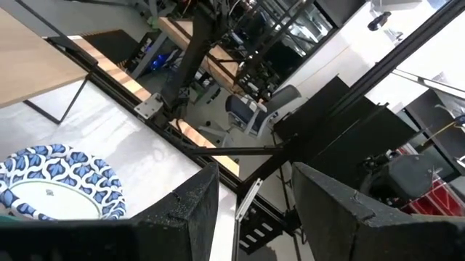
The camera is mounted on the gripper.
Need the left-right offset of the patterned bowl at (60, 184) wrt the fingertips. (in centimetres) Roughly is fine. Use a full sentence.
The TCP must translate sideways to align with the patterned bowl at (60, 184), by 32 cm to the left.
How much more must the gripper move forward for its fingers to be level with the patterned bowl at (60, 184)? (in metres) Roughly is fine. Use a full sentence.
Along where the gripper points, the separation between its tips and the patterned bowl at (60, 184) is 0.26 m.
